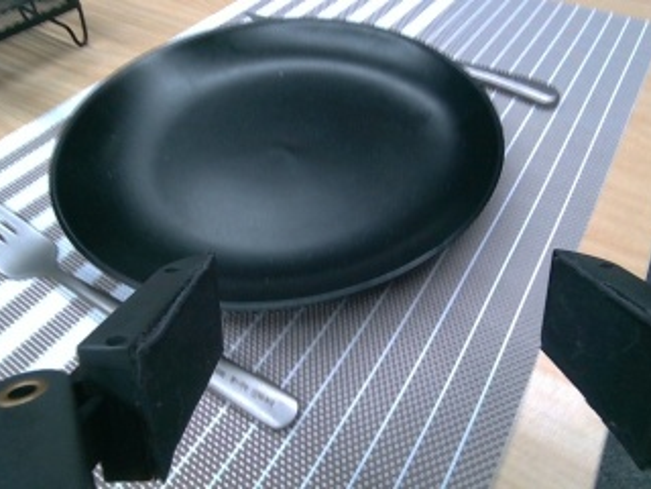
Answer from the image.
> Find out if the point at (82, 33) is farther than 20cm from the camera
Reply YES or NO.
YES.
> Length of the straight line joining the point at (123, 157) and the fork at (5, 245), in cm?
6.4cm.
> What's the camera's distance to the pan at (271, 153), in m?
0.232m.
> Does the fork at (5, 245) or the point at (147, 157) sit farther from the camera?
The point at (147, 157).
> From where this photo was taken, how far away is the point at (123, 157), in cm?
22.3cm.
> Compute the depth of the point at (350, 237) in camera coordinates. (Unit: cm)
19.4cm.
